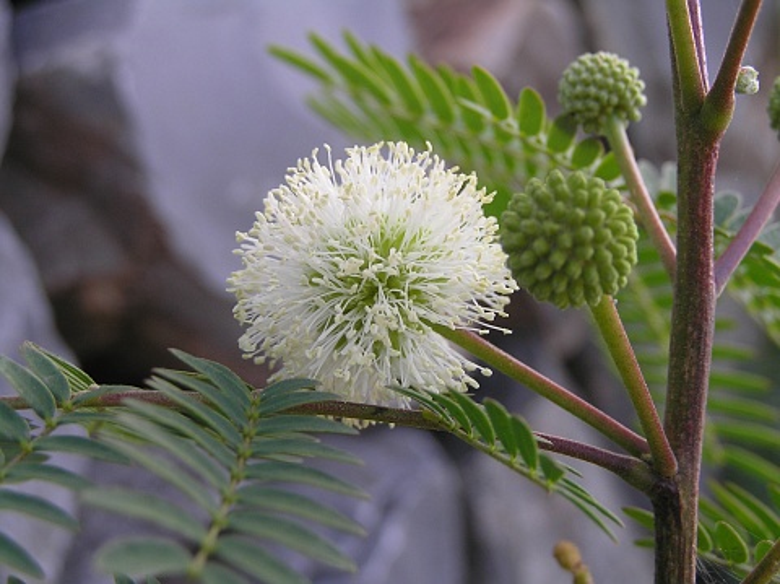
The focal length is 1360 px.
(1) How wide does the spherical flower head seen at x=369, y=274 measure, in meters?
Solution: 0.023m
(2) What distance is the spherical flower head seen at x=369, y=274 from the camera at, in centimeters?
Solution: 11.1cm
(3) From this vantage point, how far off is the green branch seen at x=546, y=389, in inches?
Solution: 4.0in
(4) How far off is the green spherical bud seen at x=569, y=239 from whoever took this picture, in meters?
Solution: 0.099m
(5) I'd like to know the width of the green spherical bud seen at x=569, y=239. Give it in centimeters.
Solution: 1.0cm
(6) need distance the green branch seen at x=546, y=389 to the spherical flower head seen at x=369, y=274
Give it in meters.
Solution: 0.019m
